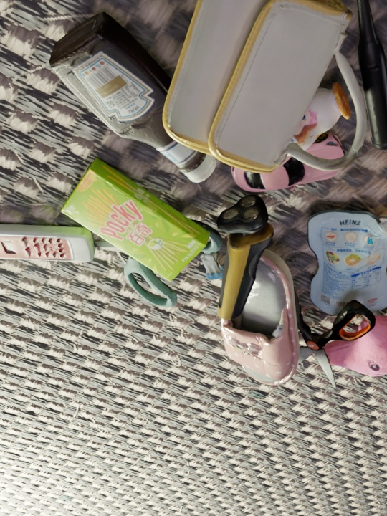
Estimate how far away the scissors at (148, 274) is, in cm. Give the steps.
Opposite edges: (98, 247), (211, 227)
True span parallel to the image plane ≈ 14.5 cm
Span in the image = √((211 - 98)² + (247 - 227)²) = 115 px
Focal length ≈ 660 px
Depth = focal length × true span / span in the image = 660 × 14.5 / 115 = 83.2 cm
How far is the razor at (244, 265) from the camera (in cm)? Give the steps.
Opposite edges: (237, 202), (239, 324)
True span parallel to the image plane ≈ 14.5 cm
Span in the image = √((239 - 237)² + (324 - 202)²) = 122 px
Depth = focal length × true span / span in the image = 660 × 14.5 / 122 = 78.4 cm
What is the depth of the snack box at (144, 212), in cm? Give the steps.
Opposite edges: (78, 182), (193, 259)
True span parallel to the image plane ≈ 16.0 cm
Span in the image = √((193 - 78)² + (259 - 182)²) = 138 px
Depth = focal length × true span / span in the image = 660 × 16.0 / 138 = 76.5 cm
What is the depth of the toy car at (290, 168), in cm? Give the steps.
Opposite edges: (239, 187), (343, 149)
True span parallel to the image plane ≈ 11.9 cm
Span in the image = √((343 - 239)² + (187 - 149)²) = 111 px
Depth = focal length × true span / span in the image = 660 × 11.9 / 111 = 70.8 cm
